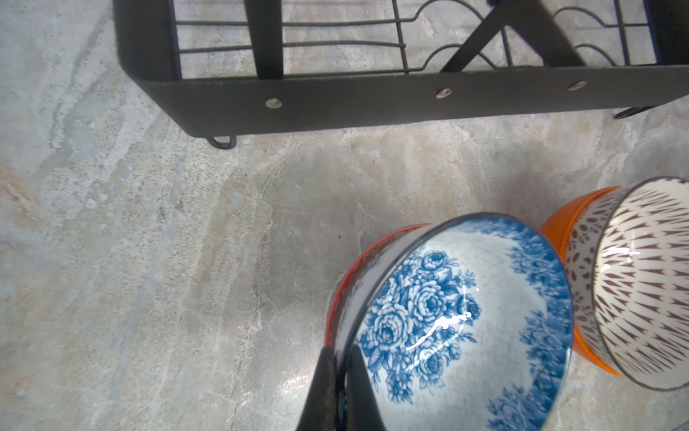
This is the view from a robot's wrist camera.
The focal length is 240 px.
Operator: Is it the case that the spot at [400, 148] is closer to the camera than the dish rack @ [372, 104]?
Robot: Nope.
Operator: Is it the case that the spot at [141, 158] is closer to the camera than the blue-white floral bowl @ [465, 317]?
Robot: Nope.
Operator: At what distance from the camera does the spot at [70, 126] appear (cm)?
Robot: 15.5 centimetres.
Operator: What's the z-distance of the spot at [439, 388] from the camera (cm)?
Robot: 13.2 centimetres.
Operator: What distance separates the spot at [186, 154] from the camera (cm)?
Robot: 16.6 centimetres.
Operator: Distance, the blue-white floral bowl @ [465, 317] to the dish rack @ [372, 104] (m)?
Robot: 0.127 metres.
